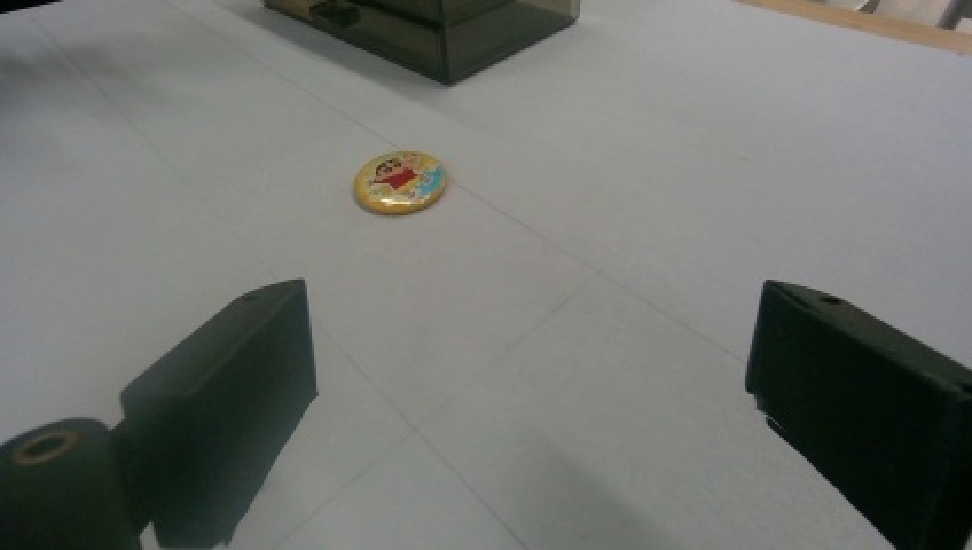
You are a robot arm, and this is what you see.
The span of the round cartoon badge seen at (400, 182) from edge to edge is 0.04 metres.
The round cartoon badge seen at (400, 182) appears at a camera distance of 0.23 metres.
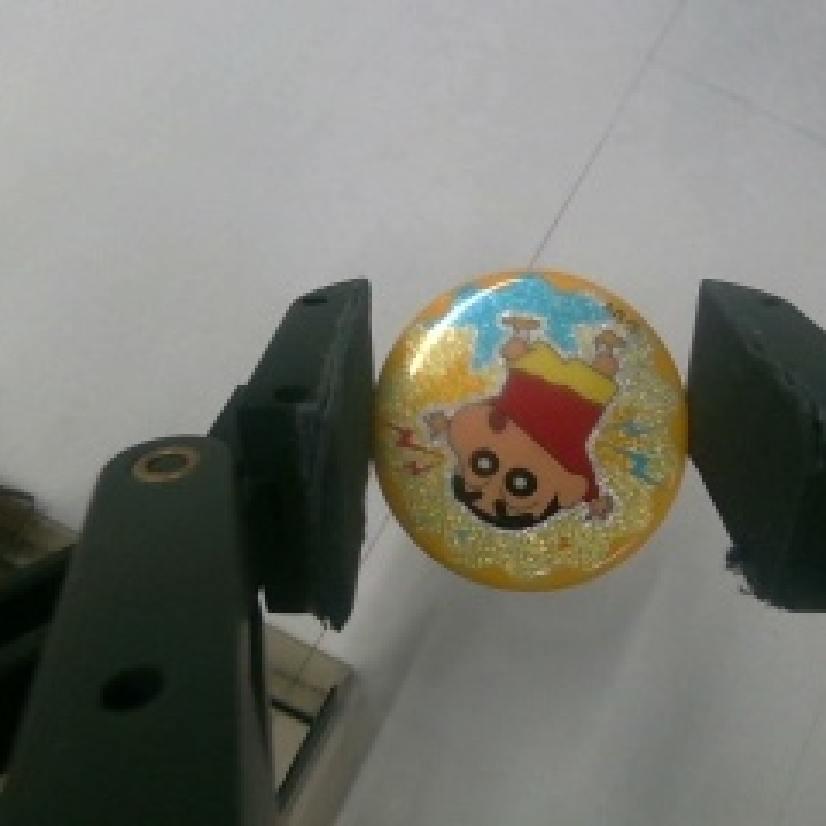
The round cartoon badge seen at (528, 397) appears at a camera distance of 0.09 metres.
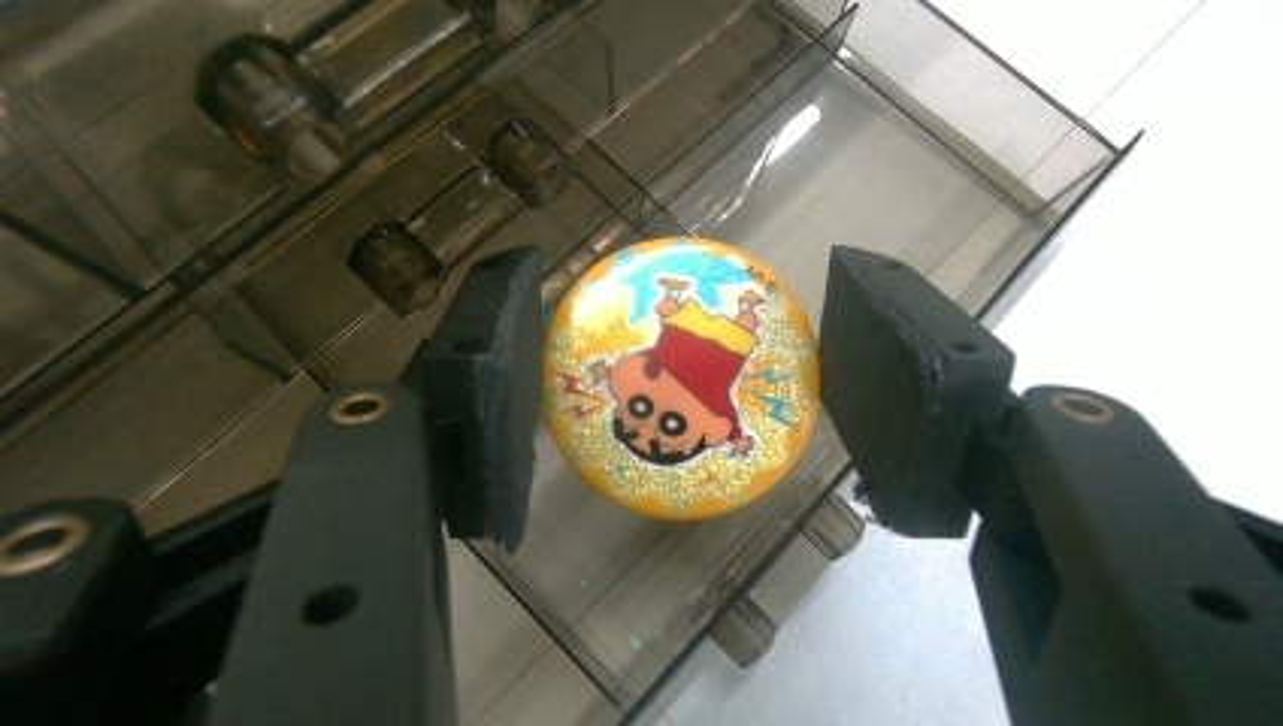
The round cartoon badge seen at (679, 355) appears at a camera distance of 0.09 metres.
